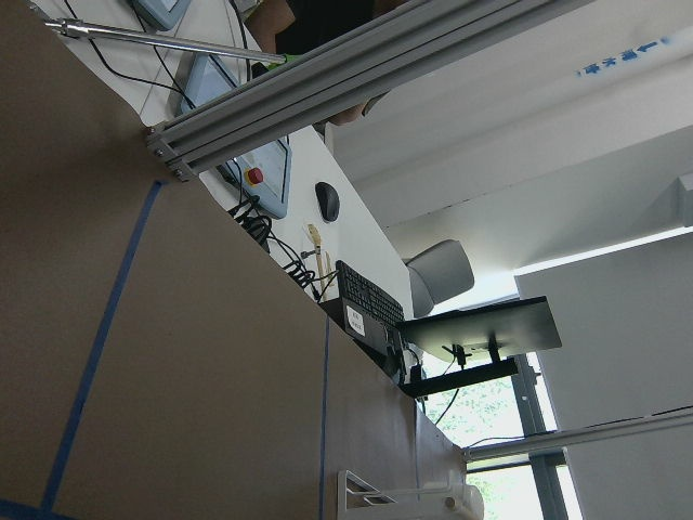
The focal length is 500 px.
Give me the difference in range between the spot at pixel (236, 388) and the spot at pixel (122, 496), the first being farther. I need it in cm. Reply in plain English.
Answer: It's 18 cm farther away.
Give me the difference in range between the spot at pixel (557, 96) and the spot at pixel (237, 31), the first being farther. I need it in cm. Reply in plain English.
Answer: It's 123 cm farther away.
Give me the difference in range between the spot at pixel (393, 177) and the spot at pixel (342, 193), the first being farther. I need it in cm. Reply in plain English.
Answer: It's 118 cm farther away.
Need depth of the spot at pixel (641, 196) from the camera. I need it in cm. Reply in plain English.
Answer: It's about 240 cm away.
